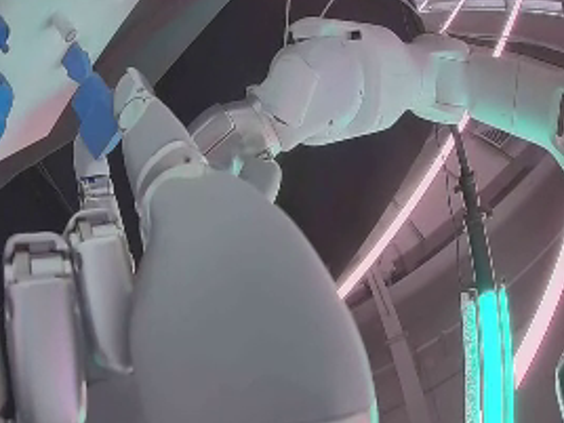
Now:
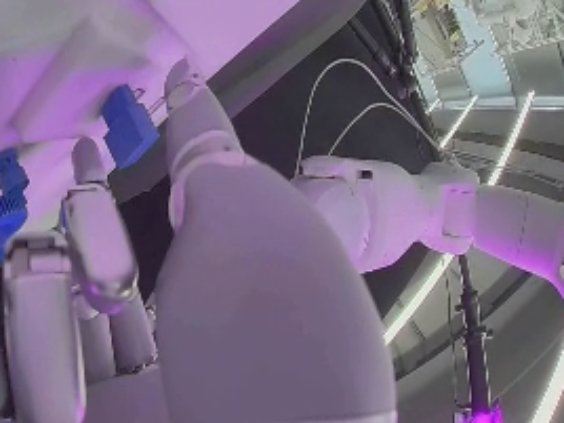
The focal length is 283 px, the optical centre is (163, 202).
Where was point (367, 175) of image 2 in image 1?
[357, 36]
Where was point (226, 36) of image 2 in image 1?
out of view
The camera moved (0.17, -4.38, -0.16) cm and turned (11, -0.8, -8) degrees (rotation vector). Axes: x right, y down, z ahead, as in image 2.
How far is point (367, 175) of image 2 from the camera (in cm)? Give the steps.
In image 1: (357, 36)
Lens distortion: too large to triangulate
Estimated depth ≈ 25.2 cm
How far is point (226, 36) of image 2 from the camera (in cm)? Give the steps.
In image 1: out of view, so can't triangulate
Estimated depth ≈ 16.6 cm
